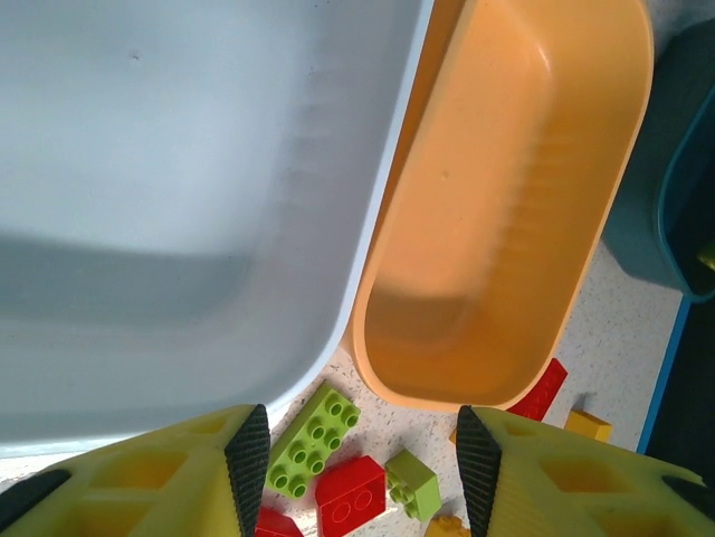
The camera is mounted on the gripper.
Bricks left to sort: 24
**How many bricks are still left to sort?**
There are 24 bricks left to sort.

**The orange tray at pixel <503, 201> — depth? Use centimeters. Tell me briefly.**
29.3 centimeters from the camera.

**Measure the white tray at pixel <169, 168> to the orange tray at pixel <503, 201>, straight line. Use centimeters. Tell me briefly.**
Best guess: 21.0 centimeters.

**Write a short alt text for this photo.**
A gripper hovers over plastic trays and scattered toy bricks on a speckled surface.

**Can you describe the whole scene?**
A large pale grey tray and an orange tray sit side by side on a light speckled surface, with a dark teal container to the right. Red, green and yellow-orange toy bricks are scattered below the trays. Two yellowish gripper fingers with black ridged pads reach in from the bottom.

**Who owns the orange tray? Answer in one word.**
Unknown

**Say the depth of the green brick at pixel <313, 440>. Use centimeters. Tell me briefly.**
Roughly 24.6 centimeters.

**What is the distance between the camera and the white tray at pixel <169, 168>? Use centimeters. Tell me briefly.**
17.8 centimeters, roughly.

